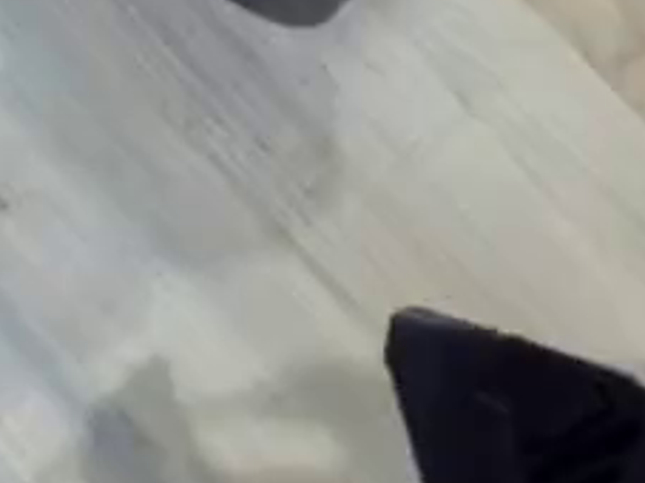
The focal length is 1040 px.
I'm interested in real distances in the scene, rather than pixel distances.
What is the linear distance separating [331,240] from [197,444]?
0.326ft

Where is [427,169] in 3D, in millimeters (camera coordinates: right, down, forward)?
(40, -29, 430)

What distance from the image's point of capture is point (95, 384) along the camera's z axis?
1.376 ft

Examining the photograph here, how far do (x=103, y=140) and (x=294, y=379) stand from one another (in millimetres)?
126

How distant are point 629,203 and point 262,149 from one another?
0.473 ft

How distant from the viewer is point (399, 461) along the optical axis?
42.3cm

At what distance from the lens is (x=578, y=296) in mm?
430

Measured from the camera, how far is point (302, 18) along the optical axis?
431 millimetres

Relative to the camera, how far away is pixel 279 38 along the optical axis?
431mm

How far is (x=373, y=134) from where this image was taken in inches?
16.93

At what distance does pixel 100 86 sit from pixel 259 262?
0.099 meters

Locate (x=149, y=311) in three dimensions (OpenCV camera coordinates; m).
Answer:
(-0.071, 0.029, 0.422)

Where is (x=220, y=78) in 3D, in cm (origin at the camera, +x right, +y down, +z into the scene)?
(-4.3, -6.7, 42.9)

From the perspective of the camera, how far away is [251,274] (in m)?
0.425

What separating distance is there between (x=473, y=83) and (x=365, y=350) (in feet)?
0.378

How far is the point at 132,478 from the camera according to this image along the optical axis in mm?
418

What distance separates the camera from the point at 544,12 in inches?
17.14
